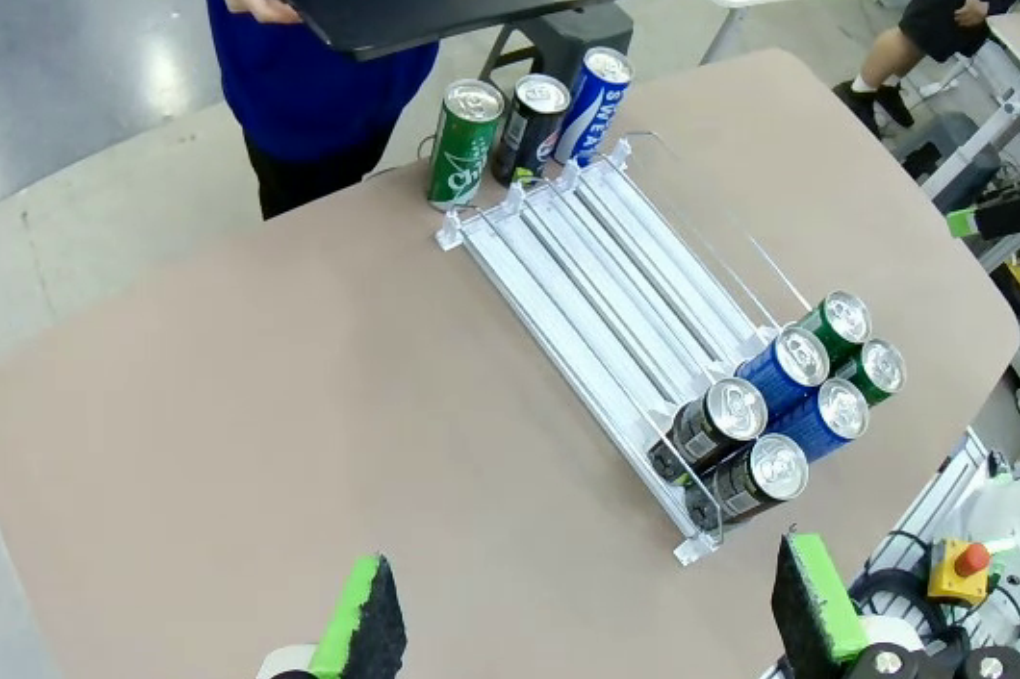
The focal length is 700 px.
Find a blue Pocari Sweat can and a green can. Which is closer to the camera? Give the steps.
Blue Pocari Sweat can: pixel (832, 416), depth: about 51.0 cm
Green can: pixel (472, 104), depth: about 56.2 cm
Compare the depths: 51.0 < 56.2
Closer to the camera: blue Pocari Sweat can
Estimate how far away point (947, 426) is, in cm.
74.3
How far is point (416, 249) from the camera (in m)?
0.641
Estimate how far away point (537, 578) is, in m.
0.545
